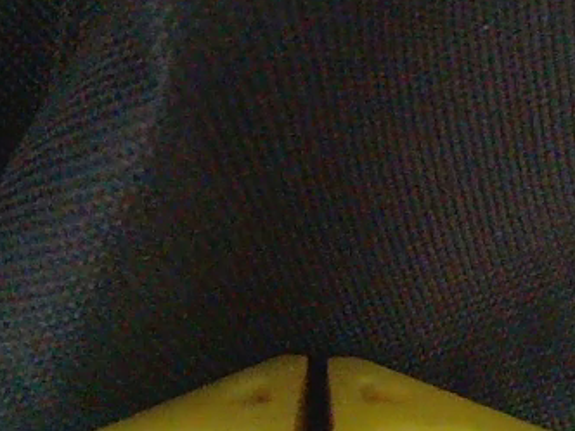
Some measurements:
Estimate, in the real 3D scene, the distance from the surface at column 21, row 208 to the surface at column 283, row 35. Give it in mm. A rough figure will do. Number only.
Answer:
34
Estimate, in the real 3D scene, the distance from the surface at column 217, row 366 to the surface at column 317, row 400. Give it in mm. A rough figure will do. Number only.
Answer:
14
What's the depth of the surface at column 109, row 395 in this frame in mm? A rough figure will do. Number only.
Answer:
83
